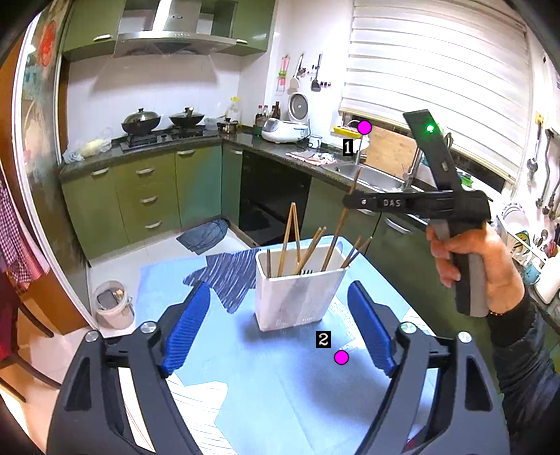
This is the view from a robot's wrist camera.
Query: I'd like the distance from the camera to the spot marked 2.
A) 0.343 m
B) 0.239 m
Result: A) 0.343 m
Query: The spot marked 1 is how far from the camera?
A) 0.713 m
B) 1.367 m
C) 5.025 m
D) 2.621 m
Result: B) 1.367 m
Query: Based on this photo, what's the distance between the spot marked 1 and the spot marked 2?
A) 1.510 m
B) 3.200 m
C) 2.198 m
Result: A) 1.510 m
